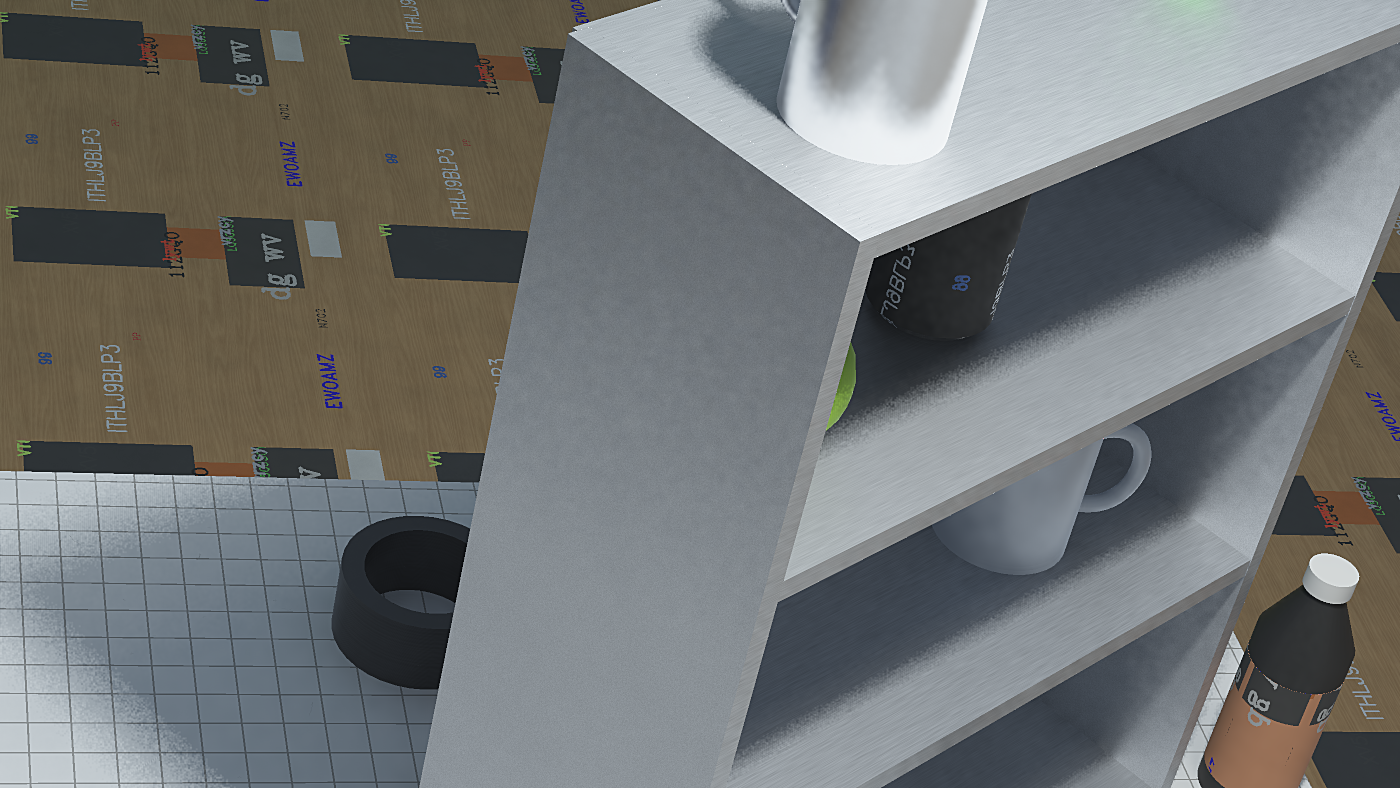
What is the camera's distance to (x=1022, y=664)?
1611mm

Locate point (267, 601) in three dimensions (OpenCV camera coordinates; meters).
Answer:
(-0.261, 0.125, 1.832)

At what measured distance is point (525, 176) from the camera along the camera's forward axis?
11.263 feet

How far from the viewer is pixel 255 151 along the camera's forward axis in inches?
132.47

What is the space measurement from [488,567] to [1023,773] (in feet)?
1.608

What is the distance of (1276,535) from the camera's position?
10.384ft

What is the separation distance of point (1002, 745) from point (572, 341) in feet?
1.919

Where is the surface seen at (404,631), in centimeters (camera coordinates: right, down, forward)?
(-17.2, 13.8, 177.1)

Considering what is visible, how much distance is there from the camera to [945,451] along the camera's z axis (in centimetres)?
143.2

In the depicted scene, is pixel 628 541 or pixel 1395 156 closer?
pixel 628 541

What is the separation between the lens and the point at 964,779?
180.9cm

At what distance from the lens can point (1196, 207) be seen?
1660 millimetres

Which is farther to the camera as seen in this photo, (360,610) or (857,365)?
(360,610)

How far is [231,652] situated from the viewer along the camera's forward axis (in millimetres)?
1790

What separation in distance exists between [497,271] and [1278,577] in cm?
88.6

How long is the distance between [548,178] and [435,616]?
50.1cm

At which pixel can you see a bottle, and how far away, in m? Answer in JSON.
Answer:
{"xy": [1285, 684], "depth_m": 1.789}

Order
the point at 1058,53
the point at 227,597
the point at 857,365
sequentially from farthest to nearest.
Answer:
the point at 227,597
the point at 857,365
the point at 1058,53
